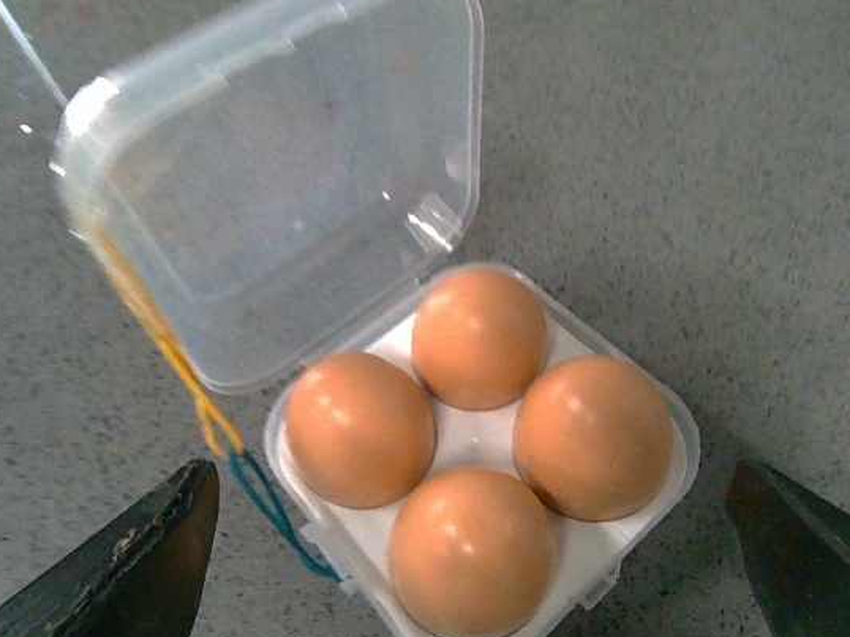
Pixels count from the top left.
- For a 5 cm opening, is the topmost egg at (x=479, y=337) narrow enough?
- yes
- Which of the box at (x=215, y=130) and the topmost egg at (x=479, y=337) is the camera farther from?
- the topmost egg
